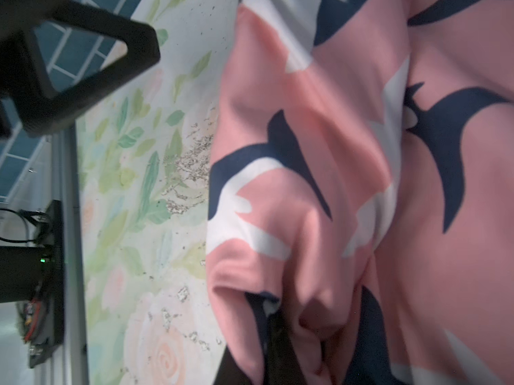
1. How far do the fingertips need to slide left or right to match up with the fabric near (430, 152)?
76 millimeters to the right to line up with the fabric near (430, 152).
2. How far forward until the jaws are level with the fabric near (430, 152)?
31 millimeters from the fingertips.
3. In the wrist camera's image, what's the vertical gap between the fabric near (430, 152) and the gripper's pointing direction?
I'd say 55 millimeters up.
